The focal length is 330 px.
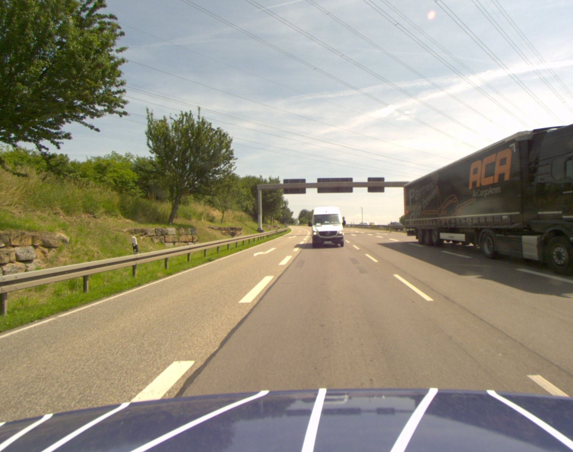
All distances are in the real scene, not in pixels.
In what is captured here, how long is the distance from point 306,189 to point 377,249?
27099 mm

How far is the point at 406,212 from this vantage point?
21.9m

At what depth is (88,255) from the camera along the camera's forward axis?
1240 cm

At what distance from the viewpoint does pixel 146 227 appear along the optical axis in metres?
17.6

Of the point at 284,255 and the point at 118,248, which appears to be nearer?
the point at 118,248

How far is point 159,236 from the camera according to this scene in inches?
692

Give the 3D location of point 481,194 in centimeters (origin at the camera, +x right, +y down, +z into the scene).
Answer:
(710, -113, 1110)

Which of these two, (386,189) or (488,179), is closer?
(488,179)

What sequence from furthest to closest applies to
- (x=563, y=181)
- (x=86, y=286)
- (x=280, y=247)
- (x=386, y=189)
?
(x=386, y=189)
(x=280, y=247)
(x=86, y=286)
(x=563, y=181)

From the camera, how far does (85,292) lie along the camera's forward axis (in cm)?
976

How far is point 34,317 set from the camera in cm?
675

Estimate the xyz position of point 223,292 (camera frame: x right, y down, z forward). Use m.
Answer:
(-1.52, 1.68, 8.58)

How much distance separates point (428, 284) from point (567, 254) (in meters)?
3.33

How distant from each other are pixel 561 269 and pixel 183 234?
1709 centimetres

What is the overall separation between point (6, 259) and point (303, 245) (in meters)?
16.7

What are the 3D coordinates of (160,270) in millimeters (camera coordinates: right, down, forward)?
(-4864, 1748, 13725)

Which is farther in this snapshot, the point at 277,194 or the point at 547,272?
the point at 277,194

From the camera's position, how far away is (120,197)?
20.8 m

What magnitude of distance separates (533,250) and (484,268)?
168 centimetres

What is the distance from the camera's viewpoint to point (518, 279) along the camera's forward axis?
25.9 feet

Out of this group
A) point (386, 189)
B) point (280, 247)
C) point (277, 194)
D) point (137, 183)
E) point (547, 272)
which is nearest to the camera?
point (547, 272)

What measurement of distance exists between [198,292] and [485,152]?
10420 mm

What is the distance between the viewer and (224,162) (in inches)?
808
